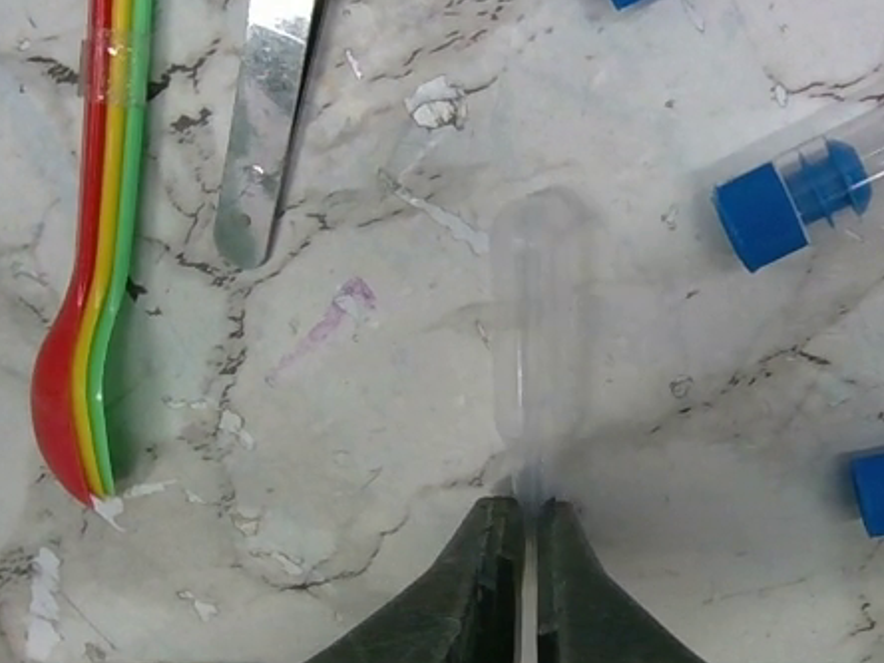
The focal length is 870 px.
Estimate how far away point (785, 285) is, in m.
0.13
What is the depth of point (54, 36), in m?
0.13
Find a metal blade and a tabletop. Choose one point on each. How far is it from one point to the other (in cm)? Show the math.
Metal blade: pixel (271, 90), depth ~ 12.5 cm
Tabletop: pixel (371, 448), depth ~ 15.1 cm
Offset across the image ~ 5.4 cm
Depth offset = 15.1 - 12.5 = 2.6 cm
Total distance = sqrt(offset across the image**2 + depth offset**2) = sqrt(5.4**2 + 2.6**2) = 6.0 cm
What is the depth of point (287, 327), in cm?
14.3
